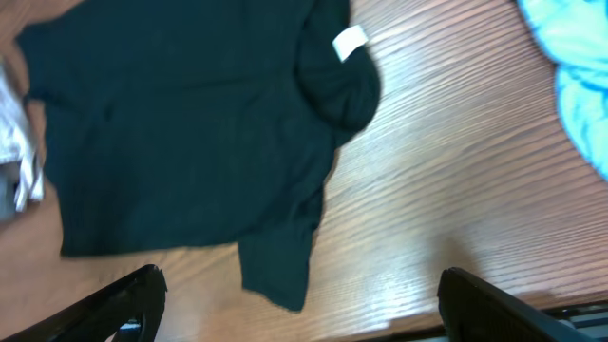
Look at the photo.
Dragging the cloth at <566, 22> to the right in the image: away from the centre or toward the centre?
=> away from the centre
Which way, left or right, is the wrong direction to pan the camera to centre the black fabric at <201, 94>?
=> right
